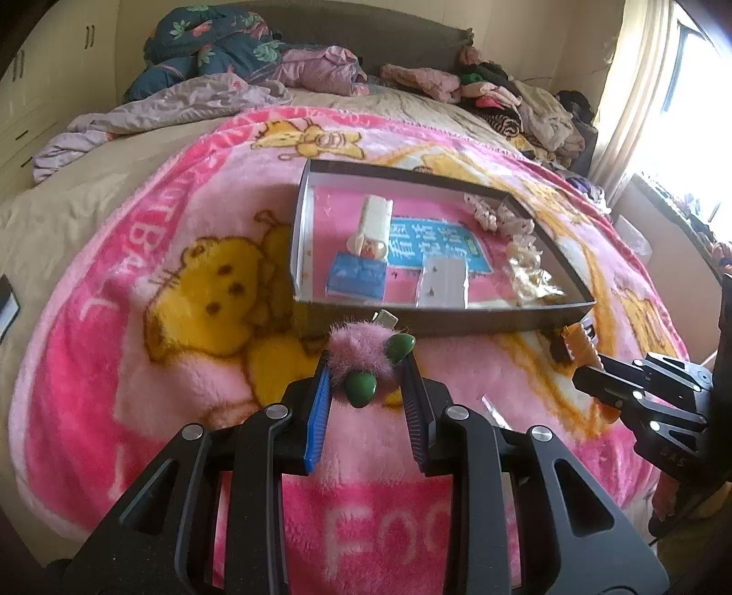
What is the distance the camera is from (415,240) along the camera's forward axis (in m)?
0.289

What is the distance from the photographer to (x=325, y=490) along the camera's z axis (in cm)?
13.2

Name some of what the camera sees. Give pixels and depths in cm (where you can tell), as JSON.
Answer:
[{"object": "peach tie", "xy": [579, 343]}, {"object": "clear packet", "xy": [444, 286]}, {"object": "blue case", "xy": [357, 277], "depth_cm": 20.5}, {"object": "white clip", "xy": [373, 224], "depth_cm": 22.8}, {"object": "dark shallow box", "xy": [458, 321], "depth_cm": 19.7}]

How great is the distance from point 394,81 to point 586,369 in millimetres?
1850

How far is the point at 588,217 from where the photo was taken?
53.5cm

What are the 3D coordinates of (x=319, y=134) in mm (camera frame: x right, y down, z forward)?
(-90, -305, 482)

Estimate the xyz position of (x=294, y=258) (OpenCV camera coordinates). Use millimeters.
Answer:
(-50, -23, 194)

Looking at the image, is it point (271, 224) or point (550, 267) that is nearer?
point (271, 224)

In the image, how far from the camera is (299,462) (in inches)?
2.55

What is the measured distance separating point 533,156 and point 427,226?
1.631 m

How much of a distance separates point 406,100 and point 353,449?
4.531ft

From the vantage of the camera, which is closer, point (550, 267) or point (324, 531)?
point (324, 531)

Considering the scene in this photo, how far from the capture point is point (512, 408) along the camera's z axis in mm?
186

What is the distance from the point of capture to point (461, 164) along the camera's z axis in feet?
1.726

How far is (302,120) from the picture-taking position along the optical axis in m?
0.509

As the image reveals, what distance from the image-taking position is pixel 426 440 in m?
0.072

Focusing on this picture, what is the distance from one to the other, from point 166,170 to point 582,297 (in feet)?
1.909

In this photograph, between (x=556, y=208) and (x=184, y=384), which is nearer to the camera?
(x=184, y=384)
